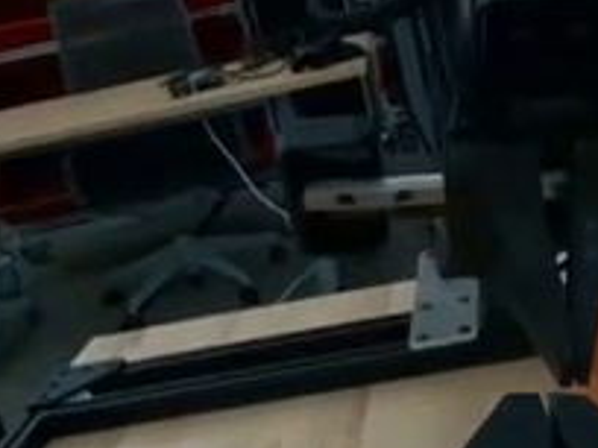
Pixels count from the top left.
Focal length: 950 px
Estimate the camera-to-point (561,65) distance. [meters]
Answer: 0.31 metres.
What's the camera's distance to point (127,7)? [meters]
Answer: 3.49 metres.
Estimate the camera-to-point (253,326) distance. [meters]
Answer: 0.82 metres.
